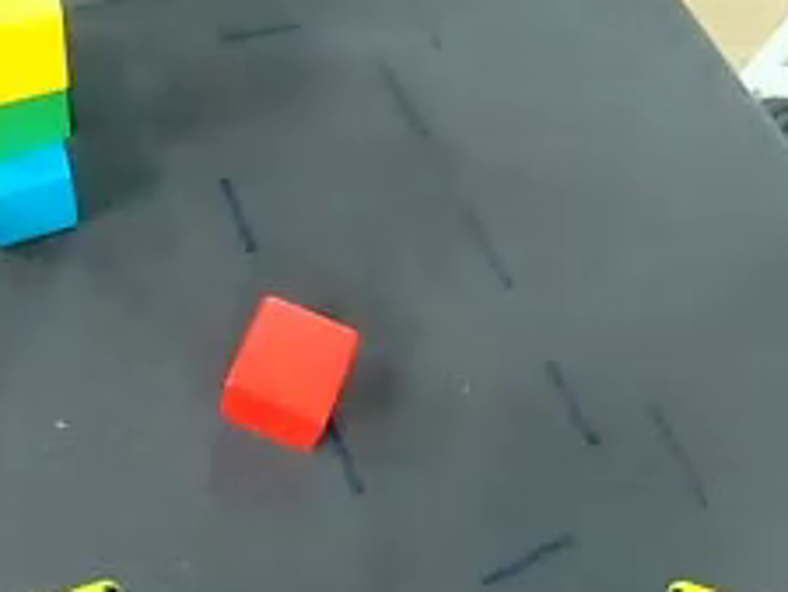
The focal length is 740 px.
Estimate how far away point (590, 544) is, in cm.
23.8
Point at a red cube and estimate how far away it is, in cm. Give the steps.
Position in the image: (285, 380)
Opposite edges: (240, 354), (338, 393)
Span in the image = √((338 - 240)² + (393 - 354)²) = 105 px
Real span ≈ 2.9 cm
Distance = focal length · real span / span in the image = 740 · 2.9 / 105 = 20.4 cm
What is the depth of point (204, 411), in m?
0.22
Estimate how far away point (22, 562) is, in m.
0.18
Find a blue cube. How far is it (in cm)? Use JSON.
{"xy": [29, 201], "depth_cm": 20.9}
